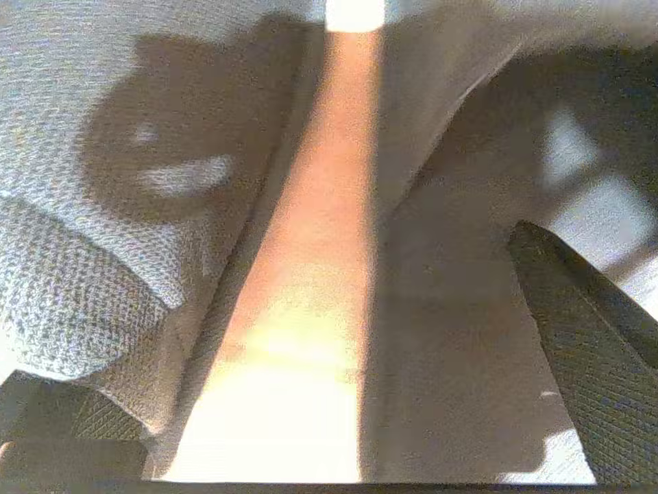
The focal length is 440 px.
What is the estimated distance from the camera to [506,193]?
12.6 centimetres

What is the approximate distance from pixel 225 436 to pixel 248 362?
2.7 centimetres

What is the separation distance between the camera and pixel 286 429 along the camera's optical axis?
0.14 m

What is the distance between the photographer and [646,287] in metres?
0.13

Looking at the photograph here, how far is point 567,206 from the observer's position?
12.7 centimetres

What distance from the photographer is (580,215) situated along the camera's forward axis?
127 millimetres

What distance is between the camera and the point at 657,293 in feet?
0.42

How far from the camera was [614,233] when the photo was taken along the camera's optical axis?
0.416 feet

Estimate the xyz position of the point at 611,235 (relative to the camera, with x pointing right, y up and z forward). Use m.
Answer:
(0.080, 0.003, 0.127)

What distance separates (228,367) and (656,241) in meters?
0.13

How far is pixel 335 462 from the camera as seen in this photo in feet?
0.47

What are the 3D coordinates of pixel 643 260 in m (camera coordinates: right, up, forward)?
(0.089, -0.004, 0.127)

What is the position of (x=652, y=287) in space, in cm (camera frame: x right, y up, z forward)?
(9.3, -1.1, 12.9)

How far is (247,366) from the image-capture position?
136 millimetres
